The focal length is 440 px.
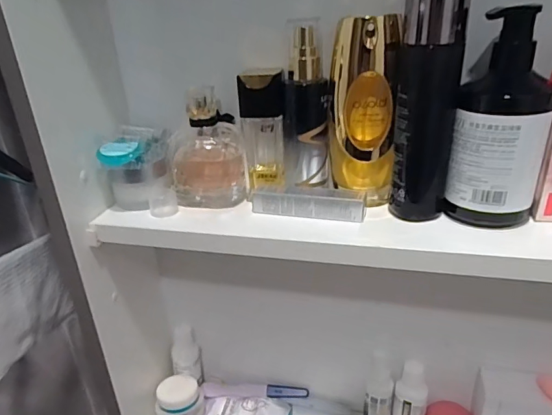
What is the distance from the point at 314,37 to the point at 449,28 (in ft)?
0.323

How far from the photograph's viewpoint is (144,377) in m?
0.496

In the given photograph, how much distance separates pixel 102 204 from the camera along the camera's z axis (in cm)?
40.6

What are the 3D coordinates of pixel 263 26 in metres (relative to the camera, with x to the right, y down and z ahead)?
(-0.012, -0.163, 0.413)

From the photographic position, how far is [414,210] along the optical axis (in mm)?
357

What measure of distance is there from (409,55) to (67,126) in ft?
0.884

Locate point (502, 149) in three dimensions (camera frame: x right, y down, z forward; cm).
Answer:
(15.4, -3.9, 31.6)

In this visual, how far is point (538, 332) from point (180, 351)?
15.73 inches

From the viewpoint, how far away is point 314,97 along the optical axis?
0.369 m

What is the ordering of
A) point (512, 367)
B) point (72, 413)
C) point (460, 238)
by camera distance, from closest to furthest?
1. point (460, 238)
2. point (512, 367)
3. point (72, 413)

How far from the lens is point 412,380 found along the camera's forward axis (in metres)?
0.461

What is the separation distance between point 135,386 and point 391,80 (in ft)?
1.339

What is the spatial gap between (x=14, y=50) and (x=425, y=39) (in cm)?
28.3

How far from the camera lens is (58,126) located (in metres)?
0.348

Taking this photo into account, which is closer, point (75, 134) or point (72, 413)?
point (75, 134)

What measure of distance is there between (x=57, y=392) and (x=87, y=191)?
40.6cm

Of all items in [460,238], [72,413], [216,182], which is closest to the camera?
[460,238]

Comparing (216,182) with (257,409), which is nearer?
(216,182)

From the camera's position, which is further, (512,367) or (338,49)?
(512,367)

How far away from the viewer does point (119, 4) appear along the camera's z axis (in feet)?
1.327

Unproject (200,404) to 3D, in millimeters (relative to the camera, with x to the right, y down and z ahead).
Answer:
(-91, 235, 509)

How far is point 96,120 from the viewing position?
39.3 cm

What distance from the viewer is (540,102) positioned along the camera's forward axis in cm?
31.3
